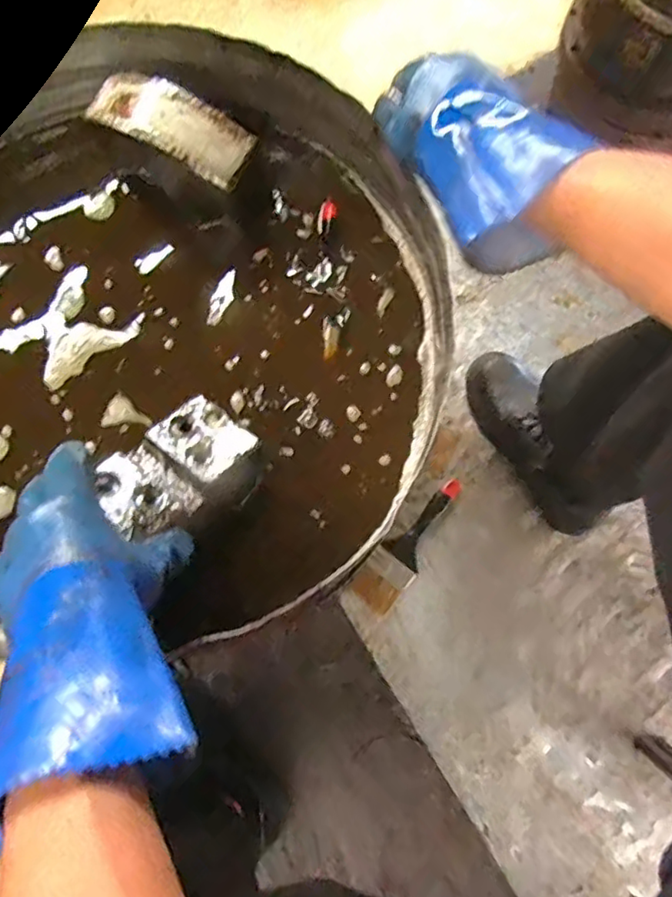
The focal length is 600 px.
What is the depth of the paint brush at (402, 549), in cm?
78.2
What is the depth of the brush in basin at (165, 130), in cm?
54.3
